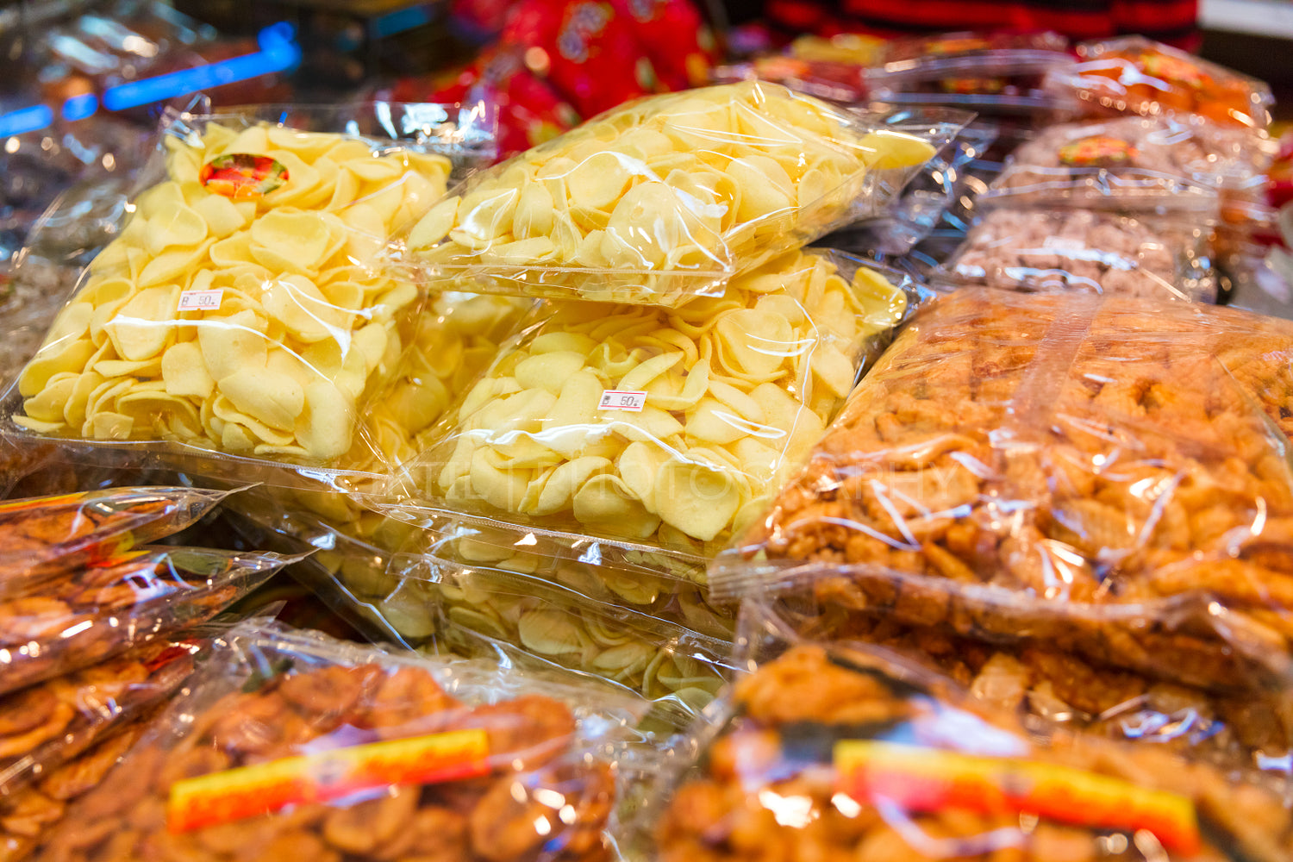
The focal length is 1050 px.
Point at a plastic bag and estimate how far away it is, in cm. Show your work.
Location: (670, 188)
Opposite edges: (410, 253), (953, 134)
Span in the image = √((953 - 410)² + (253 - 134)²) = 556 px
Physical span ≈ 27.7 cm
Depth = focal length × physical span / span in the image = 1050 × 27.7 / 556 = 52.3 cm
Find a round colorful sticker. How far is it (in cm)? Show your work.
Location: (242, 175)
Opposite edges: (198, 176), (286, 175)
Span in the image = √((286 - 198)² + (176 - 175)²) = 88 px
Physical span ≈ 4.9 cm
Depth = focal length × physical span / span in the image = 1050 × 4.9 / 88 = 58.5 cm
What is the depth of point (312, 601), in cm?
59.9
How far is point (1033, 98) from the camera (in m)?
0.834
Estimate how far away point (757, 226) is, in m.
0.513
